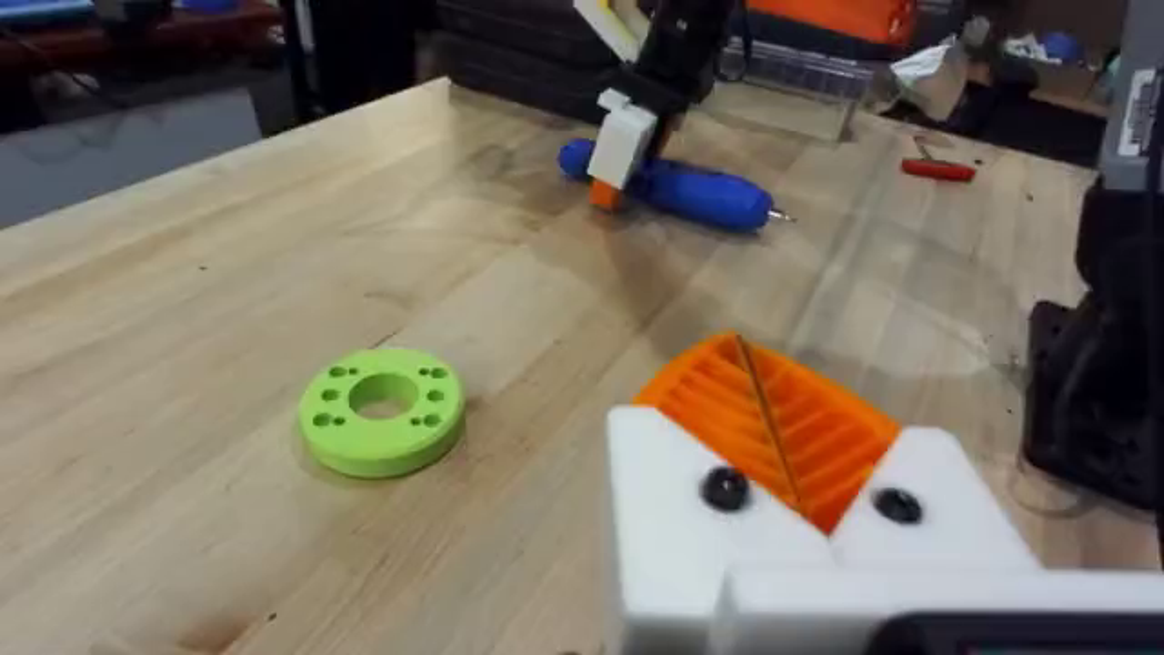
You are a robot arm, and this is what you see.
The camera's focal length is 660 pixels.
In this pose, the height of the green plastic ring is 2.1 cm.
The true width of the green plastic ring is 8.7 cm.
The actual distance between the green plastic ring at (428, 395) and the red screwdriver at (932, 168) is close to 63.6 cm.
